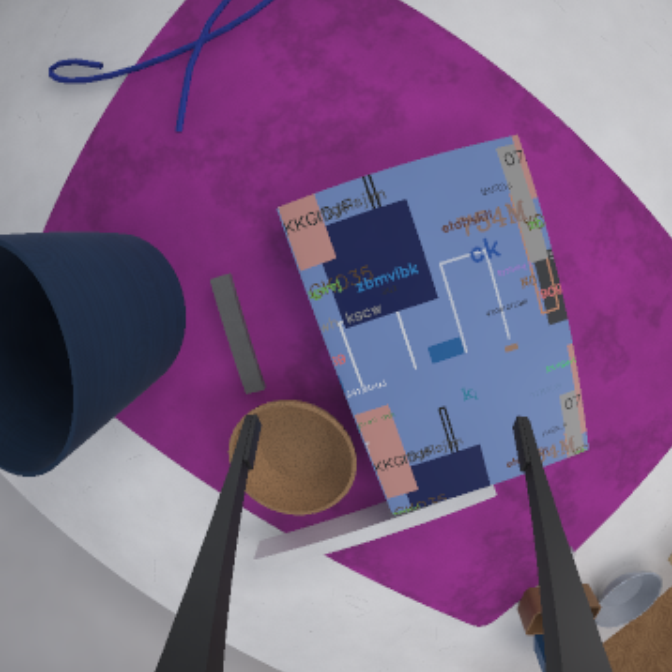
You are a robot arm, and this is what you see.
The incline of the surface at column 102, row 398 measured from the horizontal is 89 deg.
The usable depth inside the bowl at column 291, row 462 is 19 mm.
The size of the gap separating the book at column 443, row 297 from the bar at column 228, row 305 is 45 mm.
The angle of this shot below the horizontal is 76 deg.
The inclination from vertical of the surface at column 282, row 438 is 90 deg.
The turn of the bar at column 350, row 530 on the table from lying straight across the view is 24 deg.
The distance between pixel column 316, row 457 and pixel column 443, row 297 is 133 mm.
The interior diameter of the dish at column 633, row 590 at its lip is 71 mm.
